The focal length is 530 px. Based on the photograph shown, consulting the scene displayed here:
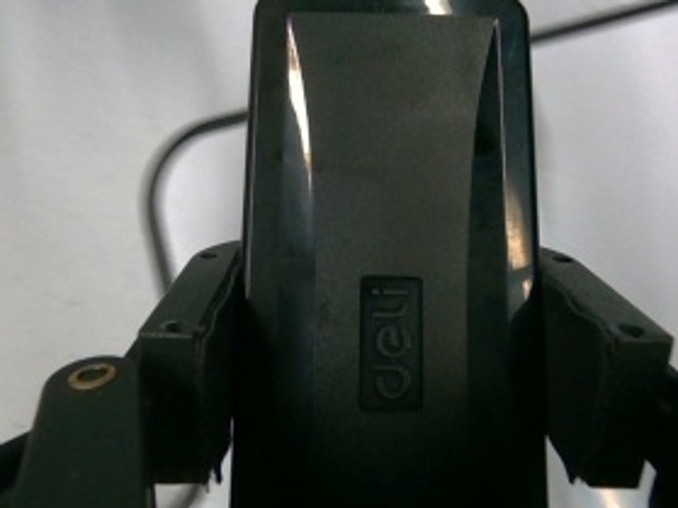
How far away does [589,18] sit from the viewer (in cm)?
12.7

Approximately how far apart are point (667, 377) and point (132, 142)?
114mm

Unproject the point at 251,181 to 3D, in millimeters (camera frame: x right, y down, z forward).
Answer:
(-13, -11, 79)

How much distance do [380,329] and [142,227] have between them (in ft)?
0.229

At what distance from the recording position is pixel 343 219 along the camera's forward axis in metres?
0.077

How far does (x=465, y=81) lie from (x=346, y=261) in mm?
32

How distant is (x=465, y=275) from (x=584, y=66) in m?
0.077

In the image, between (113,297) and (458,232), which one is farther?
(113,297)

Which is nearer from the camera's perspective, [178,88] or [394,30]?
[394,30]

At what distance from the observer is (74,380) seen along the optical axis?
57 millimetres

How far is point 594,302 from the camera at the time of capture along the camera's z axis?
0.230ft

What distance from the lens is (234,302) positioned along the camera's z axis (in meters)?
0.076

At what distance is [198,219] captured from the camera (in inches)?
4.60

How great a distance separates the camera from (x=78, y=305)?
11.7cm

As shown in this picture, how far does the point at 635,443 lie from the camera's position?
6.4 centimetres

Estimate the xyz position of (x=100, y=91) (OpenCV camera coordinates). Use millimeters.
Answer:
(-58, -39, 125)

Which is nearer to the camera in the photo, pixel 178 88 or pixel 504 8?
pixel 504 8

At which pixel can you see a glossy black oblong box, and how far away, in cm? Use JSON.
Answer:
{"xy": [387, 193], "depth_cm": 7.7}
